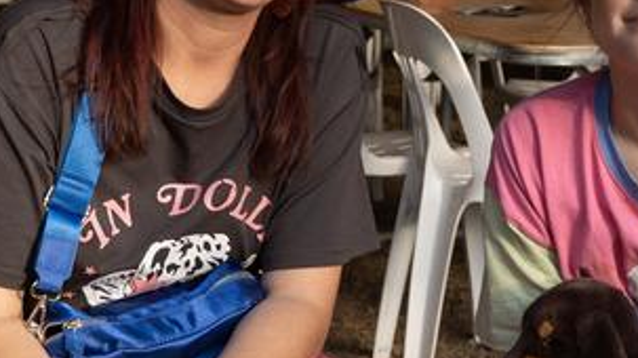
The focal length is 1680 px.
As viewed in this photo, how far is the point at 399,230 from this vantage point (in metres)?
4.30

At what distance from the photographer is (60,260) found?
6.50ft

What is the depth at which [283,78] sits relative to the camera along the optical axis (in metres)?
2.10

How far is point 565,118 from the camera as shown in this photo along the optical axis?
1.97 metres

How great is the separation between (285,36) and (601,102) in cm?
42

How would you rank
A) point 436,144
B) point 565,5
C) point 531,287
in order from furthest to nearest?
point 565,5, point 436,144, point 531,287

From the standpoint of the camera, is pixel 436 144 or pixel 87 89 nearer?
pixel 87 89

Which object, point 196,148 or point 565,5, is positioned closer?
point 196,148

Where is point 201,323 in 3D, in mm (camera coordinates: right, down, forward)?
(-142, 174, 2054)

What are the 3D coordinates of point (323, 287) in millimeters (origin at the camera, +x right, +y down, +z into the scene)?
(6, 136, 2125)

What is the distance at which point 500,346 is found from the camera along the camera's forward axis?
6.41ft

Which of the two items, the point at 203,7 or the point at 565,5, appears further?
the point at 565,5

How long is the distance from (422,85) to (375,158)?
0.31m

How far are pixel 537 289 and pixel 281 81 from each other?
0.42 metres

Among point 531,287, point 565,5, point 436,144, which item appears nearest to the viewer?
point 531,287

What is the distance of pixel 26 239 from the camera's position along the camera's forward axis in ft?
6.45

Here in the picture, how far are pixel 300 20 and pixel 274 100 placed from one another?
0.39 ft

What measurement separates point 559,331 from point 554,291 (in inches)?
1.9

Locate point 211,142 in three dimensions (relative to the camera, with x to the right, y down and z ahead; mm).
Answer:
(-131, -45, 2066)

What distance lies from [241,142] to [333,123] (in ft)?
0.43

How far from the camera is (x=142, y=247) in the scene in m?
2.06

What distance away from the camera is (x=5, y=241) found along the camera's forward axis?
1943 mm

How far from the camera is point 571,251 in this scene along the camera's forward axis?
193 cm
